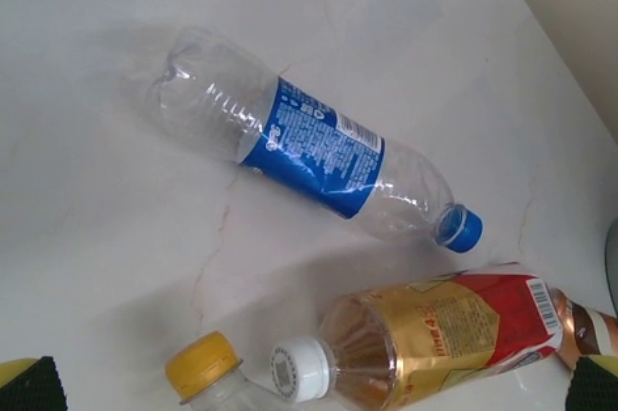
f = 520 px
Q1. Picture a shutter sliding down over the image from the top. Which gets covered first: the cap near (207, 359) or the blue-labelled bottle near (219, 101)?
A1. the blue-labelled bottle

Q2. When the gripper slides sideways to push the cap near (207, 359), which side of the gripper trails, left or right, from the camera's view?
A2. right

